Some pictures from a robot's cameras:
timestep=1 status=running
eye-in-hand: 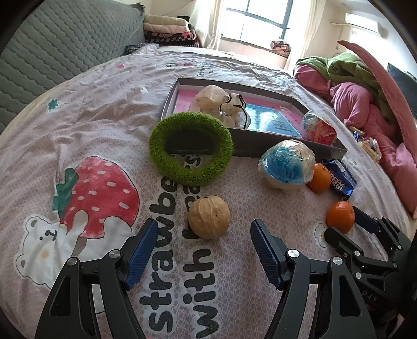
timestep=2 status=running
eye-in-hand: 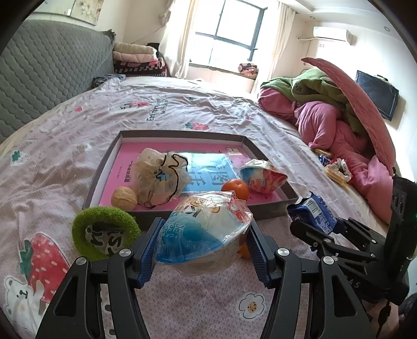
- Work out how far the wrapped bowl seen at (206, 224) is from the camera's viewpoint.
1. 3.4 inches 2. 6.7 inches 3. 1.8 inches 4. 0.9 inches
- 1.
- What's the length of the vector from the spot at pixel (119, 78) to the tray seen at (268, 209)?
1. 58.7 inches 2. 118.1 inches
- 1.
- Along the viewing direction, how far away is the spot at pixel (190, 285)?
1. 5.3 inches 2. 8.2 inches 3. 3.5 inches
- 1.
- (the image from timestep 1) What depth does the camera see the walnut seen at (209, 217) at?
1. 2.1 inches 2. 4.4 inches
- 2.
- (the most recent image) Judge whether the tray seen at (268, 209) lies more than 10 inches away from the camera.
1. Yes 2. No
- 2.
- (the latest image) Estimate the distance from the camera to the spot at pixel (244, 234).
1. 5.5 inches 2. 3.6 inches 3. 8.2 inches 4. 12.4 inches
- 2.
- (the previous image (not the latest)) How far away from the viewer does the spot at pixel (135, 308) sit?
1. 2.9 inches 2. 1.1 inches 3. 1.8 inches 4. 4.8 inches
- 1.
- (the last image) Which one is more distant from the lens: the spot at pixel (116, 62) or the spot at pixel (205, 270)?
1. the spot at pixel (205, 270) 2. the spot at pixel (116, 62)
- 2.
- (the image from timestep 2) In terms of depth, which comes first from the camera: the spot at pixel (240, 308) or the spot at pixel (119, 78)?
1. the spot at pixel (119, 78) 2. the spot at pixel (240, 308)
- 2.
